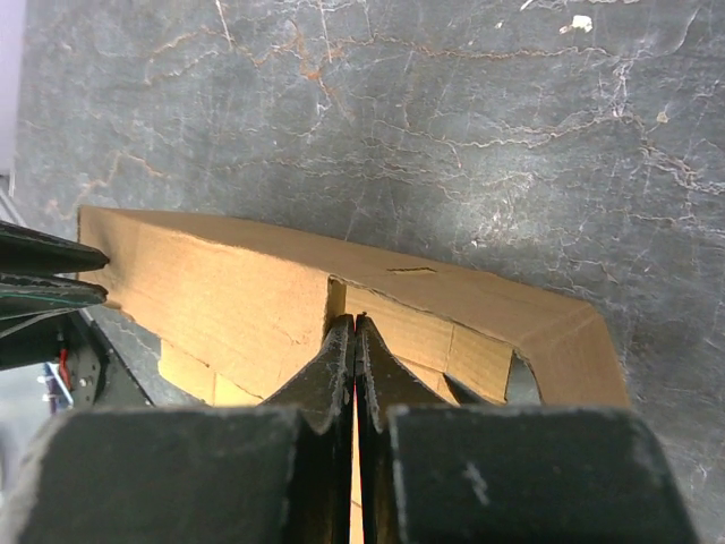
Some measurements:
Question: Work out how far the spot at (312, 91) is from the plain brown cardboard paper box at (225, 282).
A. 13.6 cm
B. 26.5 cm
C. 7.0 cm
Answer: A.

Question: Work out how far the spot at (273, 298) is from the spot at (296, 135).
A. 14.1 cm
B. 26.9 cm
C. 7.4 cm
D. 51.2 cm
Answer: A.

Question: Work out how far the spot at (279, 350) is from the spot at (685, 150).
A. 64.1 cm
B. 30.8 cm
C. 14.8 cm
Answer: C.

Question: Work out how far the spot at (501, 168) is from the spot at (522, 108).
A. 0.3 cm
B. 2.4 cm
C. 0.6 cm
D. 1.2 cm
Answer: B.

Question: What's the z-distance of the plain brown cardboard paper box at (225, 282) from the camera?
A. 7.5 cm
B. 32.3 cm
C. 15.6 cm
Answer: C.

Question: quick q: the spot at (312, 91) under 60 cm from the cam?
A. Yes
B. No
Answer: A.

